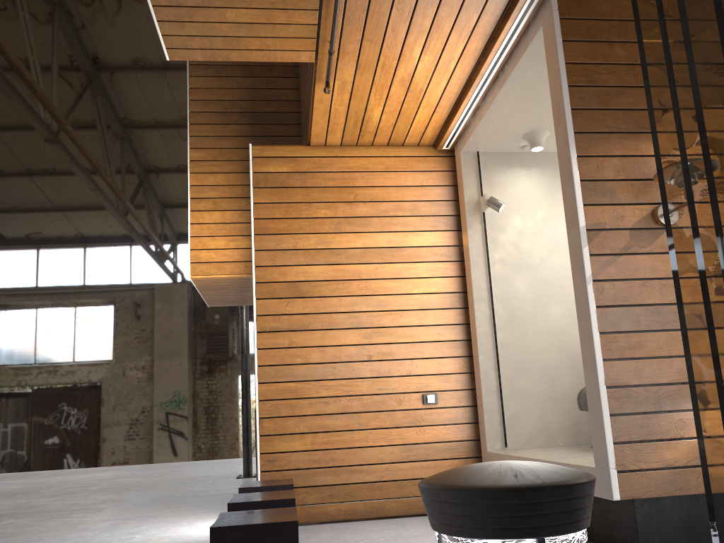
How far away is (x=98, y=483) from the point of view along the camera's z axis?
9.90m

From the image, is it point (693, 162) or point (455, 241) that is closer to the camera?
point (693, 162)

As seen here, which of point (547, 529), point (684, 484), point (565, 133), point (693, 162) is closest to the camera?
point (693, 162)

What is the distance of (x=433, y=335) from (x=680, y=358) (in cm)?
222

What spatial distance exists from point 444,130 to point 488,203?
71 cm

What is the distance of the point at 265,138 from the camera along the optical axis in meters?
6.51

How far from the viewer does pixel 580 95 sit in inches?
132

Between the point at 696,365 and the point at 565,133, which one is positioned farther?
the point at 565,133

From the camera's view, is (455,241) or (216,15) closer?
(216,15)

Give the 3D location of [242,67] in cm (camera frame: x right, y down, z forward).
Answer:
(-127, -249, 663)

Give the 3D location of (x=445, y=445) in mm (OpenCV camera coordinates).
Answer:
(664, 1133, 4962)

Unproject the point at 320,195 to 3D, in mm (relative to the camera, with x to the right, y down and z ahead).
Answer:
(-345, -896, 5229)

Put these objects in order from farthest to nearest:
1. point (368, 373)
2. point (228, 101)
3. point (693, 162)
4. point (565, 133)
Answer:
point (228, 101) → point (368, 373) → point (565, 133) → point (693, 162)

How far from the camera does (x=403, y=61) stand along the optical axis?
4.12 metres

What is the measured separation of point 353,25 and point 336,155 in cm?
165

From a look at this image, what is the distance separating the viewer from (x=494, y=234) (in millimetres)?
5153

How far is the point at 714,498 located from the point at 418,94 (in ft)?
13.8

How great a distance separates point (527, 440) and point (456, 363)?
0.81 m

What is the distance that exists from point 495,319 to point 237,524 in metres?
3.08

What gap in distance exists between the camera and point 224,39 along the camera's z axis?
3778 millimetres

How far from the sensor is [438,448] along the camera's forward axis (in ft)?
16.2

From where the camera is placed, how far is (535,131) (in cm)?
492

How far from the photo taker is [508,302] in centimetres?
506
